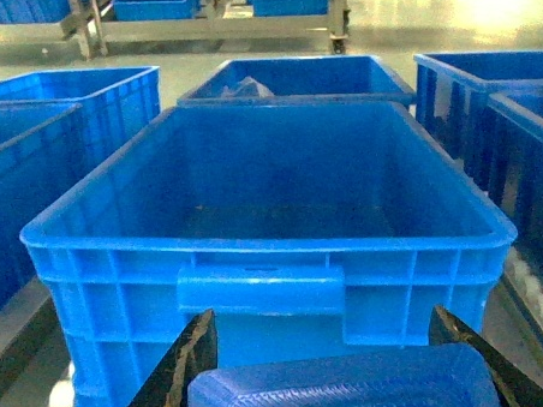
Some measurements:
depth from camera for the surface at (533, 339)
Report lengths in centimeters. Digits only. 48.3
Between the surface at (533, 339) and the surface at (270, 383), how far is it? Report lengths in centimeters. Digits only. 51.0
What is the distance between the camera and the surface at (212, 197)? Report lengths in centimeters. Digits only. 72.8
